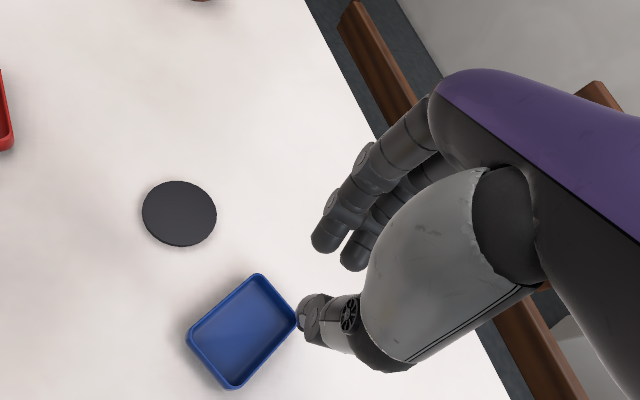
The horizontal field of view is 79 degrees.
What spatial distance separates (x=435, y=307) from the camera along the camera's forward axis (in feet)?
0.447

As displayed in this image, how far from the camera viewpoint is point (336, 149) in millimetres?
664

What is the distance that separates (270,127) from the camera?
2.008 ft

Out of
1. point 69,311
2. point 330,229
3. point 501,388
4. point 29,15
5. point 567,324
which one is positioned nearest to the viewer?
point 330,229

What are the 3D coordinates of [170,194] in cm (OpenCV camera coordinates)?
(-18.0, -0.7, 46.8)

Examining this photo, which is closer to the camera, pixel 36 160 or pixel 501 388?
pixel 36 160

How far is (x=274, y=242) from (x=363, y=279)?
0.472ft

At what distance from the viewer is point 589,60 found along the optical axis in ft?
6.522

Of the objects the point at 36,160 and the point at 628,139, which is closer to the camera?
the point at 628,139

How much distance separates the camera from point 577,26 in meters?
2.006

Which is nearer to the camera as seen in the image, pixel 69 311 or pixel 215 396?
pixel 69 311

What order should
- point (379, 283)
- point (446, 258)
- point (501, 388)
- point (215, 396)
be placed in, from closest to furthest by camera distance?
point (446, 258), point (379, 283), point (215, 396), point (501, 388)

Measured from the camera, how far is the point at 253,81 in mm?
641

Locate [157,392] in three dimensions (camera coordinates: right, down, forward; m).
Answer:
(-0.157, 0.186, 0.376)

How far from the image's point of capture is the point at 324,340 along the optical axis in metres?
0.216

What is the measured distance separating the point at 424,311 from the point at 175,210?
0.385 metres

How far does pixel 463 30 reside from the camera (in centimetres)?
249.0

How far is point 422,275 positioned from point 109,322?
361 mm

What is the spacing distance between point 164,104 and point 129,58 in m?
0.084

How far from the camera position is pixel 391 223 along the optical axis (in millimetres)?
150

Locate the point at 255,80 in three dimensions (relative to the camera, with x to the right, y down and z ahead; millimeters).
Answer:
(-107, -198, 645)

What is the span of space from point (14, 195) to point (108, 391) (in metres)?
0.217

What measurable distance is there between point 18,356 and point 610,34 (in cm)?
248.7
